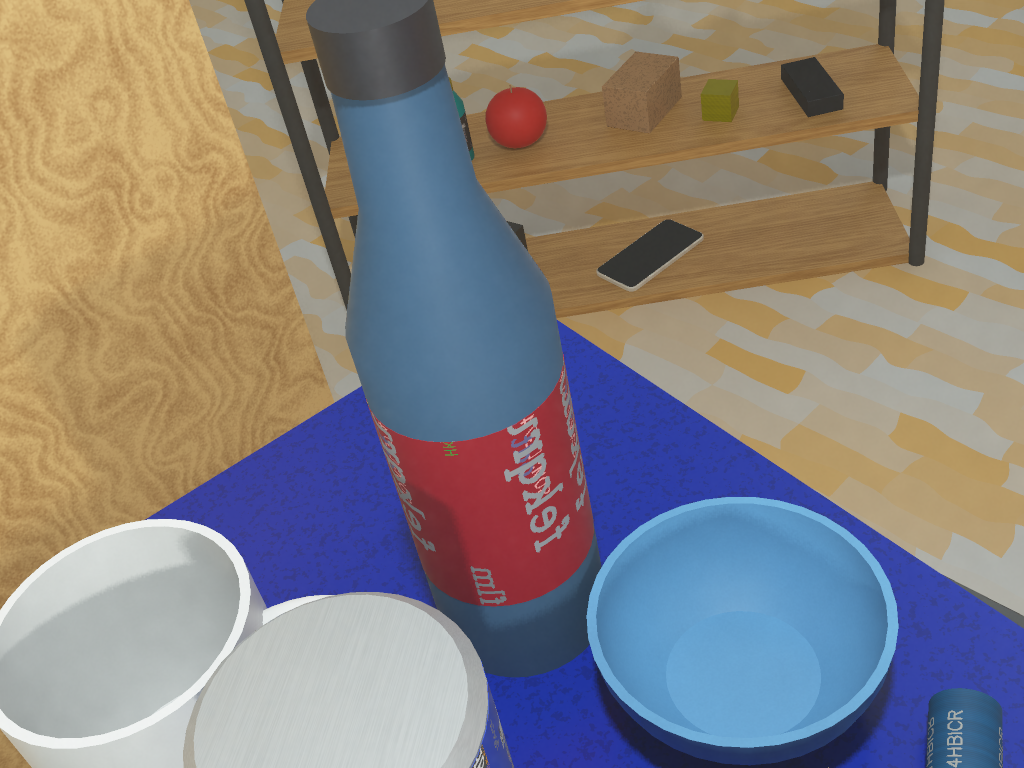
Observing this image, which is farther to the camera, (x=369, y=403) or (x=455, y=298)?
(x=369, y=403)

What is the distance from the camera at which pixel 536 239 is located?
183.1cm

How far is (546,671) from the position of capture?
41.1 centimetres

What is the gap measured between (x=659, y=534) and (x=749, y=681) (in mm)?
55

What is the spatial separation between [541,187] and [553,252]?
0.680 feet

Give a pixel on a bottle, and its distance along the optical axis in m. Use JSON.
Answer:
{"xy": [457, 350], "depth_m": 0.317}

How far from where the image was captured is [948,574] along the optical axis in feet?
4.20

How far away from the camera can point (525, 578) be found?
1.239 feet

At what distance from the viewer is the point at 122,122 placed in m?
0.58

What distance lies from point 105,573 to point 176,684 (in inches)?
2.45

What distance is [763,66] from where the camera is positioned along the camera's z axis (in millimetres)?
1657

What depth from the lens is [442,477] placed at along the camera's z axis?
347mm

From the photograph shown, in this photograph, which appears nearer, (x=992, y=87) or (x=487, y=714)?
(x=487, y=714)

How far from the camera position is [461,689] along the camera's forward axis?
28.1 cm

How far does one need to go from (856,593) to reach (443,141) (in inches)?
7.94

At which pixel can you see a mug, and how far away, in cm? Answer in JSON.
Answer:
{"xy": [123, 643], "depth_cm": 39.8}

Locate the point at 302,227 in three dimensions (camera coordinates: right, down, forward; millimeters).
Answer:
(-348, -260, 1995)

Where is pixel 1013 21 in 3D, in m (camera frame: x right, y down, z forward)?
(0.879, -0.635, 2.106)

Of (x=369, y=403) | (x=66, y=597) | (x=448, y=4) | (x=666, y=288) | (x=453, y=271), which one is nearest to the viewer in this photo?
(x=453, y=271)
